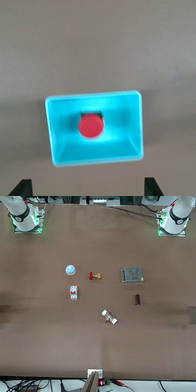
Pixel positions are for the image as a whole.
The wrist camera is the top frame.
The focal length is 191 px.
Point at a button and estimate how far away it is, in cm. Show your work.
Pixel: (90, 126)
Edge pixels: (78, 125), (103, 125)
Size in the image = 103 - 78 = 25 px
Actual size ~ 3.6 cm
Distance = focal length * actual size / size in the image = 191 * 3.6 / 25 = 27.5 cm
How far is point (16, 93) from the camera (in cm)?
34.2
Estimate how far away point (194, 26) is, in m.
0.339
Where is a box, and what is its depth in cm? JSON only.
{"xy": [54, 138], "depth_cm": 30.1}
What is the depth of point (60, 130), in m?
0.334
